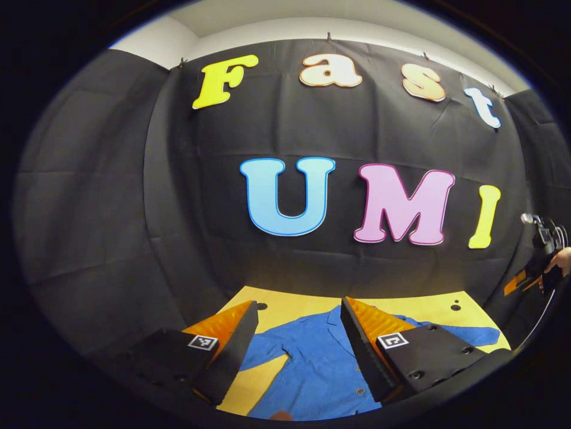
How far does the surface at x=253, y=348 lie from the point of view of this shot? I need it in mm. 429
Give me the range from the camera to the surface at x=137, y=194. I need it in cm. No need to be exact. 61
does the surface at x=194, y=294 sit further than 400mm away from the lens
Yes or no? yes
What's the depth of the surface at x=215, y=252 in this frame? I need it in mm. 799
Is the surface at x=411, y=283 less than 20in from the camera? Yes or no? no
